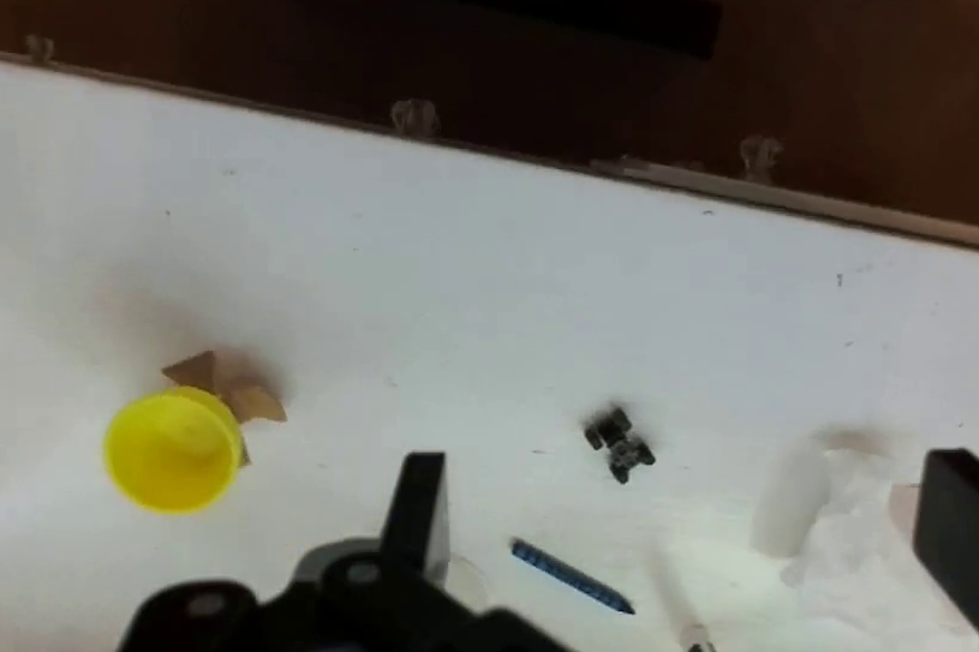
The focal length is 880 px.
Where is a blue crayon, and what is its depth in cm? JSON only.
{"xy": [572, 578], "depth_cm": 51.1}
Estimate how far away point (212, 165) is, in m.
0.441
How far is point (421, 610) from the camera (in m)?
0.107
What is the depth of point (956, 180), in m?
1.351
